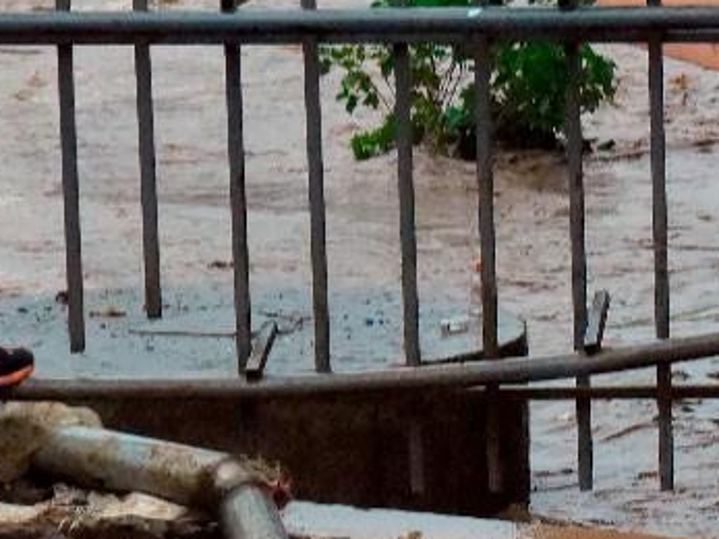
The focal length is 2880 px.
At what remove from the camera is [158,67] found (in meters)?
15.0

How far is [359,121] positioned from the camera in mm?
14205

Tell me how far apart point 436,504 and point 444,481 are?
65mm

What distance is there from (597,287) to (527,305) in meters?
0.29

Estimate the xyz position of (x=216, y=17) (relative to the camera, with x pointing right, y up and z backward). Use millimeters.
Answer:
(-287, 507, -5831)

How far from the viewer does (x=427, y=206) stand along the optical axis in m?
11.6

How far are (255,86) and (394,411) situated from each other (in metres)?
8.35

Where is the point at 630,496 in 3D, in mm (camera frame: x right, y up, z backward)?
(702, -588, -7458)

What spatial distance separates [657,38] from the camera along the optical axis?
5652 mm

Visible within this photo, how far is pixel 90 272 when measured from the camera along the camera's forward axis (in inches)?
394

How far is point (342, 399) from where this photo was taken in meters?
6.02

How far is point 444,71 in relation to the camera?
13.1 m

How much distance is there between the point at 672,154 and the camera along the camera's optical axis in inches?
489

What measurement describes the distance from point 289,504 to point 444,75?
6784 millimetres

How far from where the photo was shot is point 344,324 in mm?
7108

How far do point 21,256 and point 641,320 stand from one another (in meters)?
2.36

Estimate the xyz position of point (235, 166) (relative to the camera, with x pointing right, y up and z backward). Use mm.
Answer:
(-251, 208, -5876)
